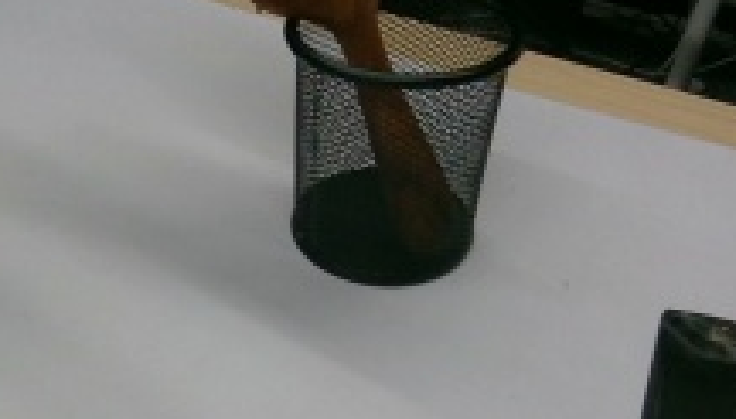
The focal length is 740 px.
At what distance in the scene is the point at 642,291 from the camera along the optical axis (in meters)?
0.335

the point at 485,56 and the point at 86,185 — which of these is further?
the point at 86,185

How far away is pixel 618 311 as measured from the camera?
1.061ft

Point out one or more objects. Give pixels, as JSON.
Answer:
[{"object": "black mesh cup", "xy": [393, 137]}]

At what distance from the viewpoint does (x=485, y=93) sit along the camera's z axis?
0.285 meters

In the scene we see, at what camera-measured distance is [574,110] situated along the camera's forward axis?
0.456 m

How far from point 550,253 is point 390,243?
0.080m

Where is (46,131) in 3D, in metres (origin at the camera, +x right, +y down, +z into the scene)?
(-0.182, -0.046, 0.403)

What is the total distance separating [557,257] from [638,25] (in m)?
1.853

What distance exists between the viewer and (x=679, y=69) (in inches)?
66.49

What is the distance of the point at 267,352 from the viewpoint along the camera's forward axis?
11.26 inches

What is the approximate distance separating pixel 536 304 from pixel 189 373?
5.75 inches

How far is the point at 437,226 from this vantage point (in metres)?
0.313

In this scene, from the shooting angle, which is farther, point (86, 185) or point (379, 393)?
point (86, 185)

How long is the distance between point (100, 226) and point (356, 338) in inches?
5.38

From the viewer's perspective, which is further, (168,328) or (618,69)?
(618,69)

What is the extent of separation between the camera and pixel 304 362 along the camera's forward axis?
0.931 ft

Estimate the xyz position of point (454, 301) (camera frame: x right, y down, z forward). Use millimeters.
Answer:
(35, 39, 320)
